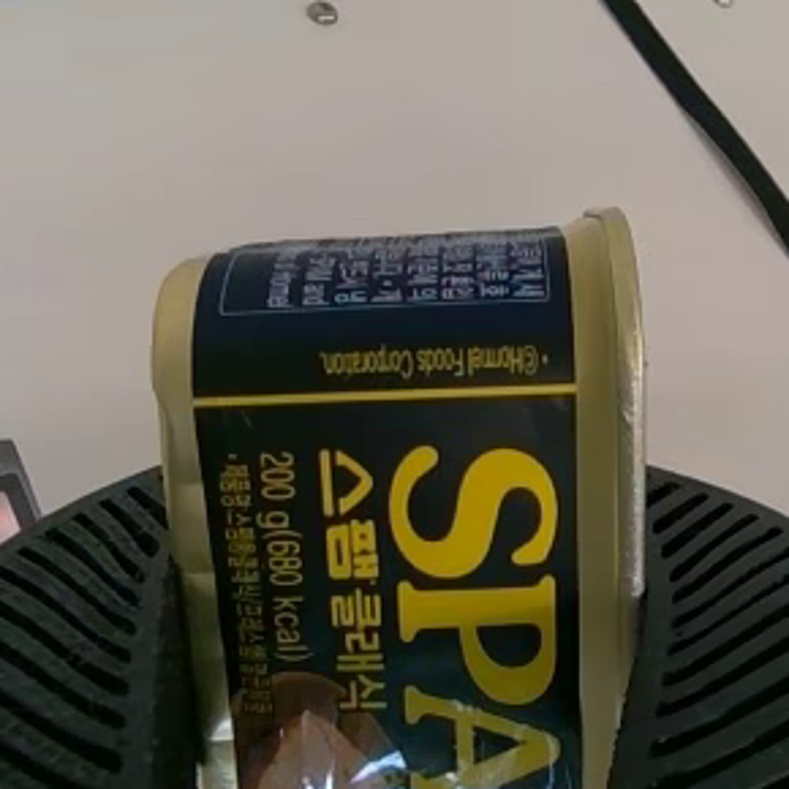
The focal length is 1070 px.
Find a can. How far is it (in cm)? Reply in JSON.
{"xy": [406, 436], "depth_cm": 10.7}
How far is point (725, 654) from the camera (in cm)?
9.8
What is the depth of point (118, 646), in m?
0.098
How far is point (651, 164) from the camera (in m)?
0.503
